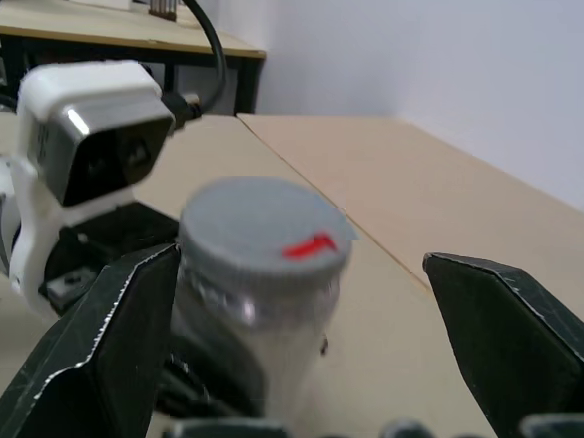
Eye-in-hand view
Q: Work out how far point (464,342) is from the camera's viewpoint. [cm] Number only.
A: 8.6
Q: What's the distance from my viewpoint to point (343,244) in cm? Number only.
A: 10.7
Q: quick q: point (90,72) farther from cam than point (24,285)? True or false?
A: false
Q: How far away does point (549,198) sit from the point where this was shot in cm? Number only.
A: 64.5
Q: How far does point (48,284) lie from the point of view of this shot in cm? Number only.
A: 15.0
Q: Need depth of point (63,122) from the camera. [cm] Number only.
A: 11.4
Q: how far is it point (464,342) to point (90,72)
[cm] Number only.
A: 13.1
Q: How far is point (549,198) to point (63,122) in cm? Number only.
A: 71.8
